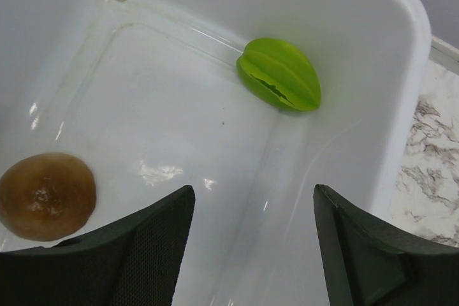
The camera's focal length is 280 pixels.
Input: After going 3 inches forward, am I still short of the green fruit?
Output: yes
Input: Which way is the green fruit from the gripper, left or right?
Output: I'd say right.
